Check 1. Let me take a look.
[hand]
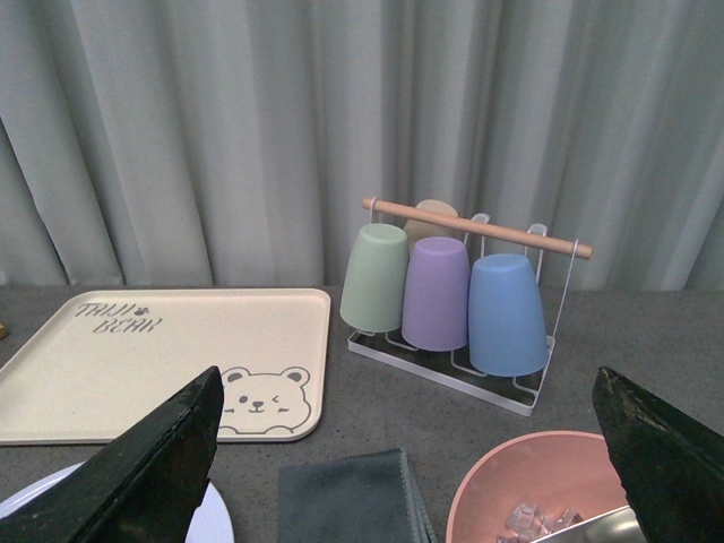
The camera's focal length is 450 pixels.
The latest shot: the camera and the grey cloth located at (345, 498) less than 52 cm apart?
Yes
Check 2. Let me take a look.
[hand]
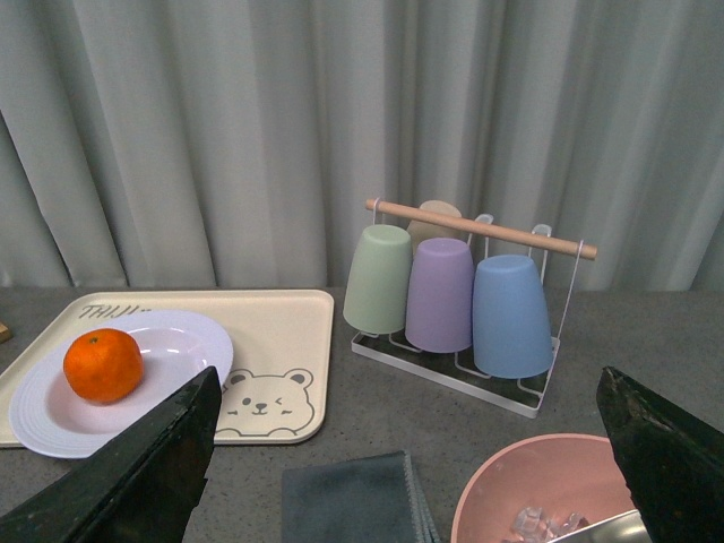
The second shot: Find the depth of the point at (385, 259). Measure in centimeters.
Roughly 47.6 cm
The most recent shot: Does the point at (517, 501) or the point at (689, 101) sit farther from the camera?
The point at (689, 101)
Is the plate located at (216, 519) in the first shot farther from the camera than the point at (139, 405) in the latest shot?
No
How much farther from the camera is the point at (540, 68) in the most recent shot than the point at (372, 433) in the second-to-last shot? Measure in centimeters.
11.1 cm
